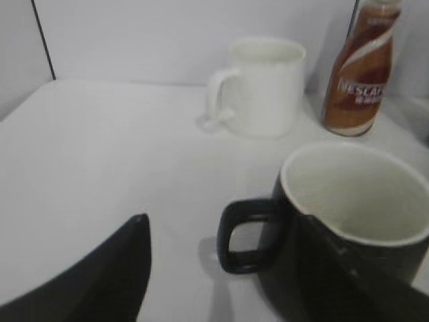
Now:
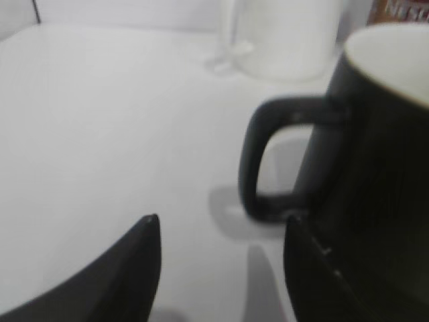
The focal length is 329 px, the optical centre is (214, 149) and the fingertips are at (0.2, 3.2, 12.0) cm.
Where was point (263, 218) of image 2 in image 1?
[232, 271]
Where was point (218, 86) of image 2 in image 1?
[207, 143]
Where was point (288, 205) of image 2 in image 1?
[251, 262]
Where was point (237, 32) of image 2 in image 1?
[223, 99]
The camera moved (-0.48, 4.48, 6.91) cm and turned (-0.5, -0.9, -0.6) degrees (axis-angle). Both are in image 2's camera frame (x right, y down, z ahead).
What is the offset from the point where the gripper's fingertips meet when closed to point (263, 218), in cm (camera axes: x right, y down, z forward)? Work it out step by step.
In image 1: (232, 271)
Lens distortion: small
Corrected for the turn = (232, 271) rotated by (0.5, 0.9, 0.6) degrees = (236, 268)
Parallax in y = 268 - 218 = 50 px
Pixels from centre = 268 - 149 = 119 px
Depth = (focal length * move down - pixels from centre * move ahead) / parallax = (329 * 4.48 - 119 * 6.91) / 50 = (1473.92 - 822.29) / 50 = 651.63 / 50 = 13.0 cm
Right of the camera = (x - centre x) * depth / focal length = (263 - 214) * 13.0 / 329 = 1.9 cm
Down from the camera = (y - centre y) * depth / focal length = (218 - 149) * 13.0 / 329 = 2.7 cm
Offset = (right, down, depth) - fingertips = (1.9, 2.7, 13.0) - (0.2, 3.2, 12.0) = (1.7, -0.5, 1.0) cm
Between the fingers? maybe
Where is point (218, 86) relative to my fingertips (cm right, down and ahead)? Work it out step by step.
In image 1: (207, 143)
Lens distortion: small
Corrected for the turn = (207, 143) rotated by (0.5, 0.9, 0.6) degrees = (212, 140)
Parallax in y = 140 - 86 = 54 px
Pixels from centre = 140 - 149 = -9 px
Depth = (focal length * move down - pixels from centre * move ahead) / parallax = (329 * 4.48 - (-9) * 6.91) / 54 = (1473.92 - (-62.19)) / 54 = 1536.11 / 54 = 28.4 cm
Right of the camera = (x - centre x) * depth / focal length = (218 - 214) * 28.4 / 329 = 0.3 cm
Down from the camera = (y - centre y) * depth / focal length = (86 - 149) * 28.4 / 329 = -5.4 cm
Offset = (right, down, depth) - fingertips = (0.3, -5.4, 28.4) - (0.2, 3.2, 12.0) = (0.1, -8.6, 16.4) cm
Between the fingers? no
